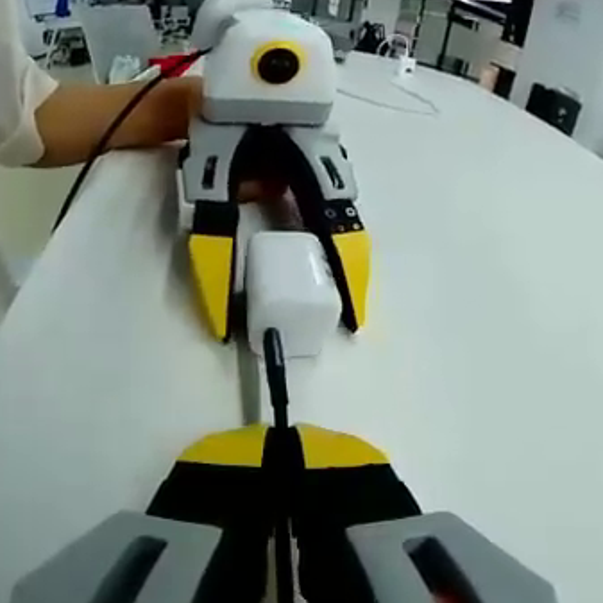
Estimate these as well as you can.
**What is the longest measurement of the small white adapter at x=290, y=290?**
5.8 cm

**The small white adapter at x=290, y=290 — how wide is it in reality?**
3.8 cm

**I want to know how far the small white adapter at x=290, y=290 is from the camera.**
15.5 cm

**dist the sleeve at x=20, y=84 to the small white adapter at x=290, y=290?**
32.1 cm

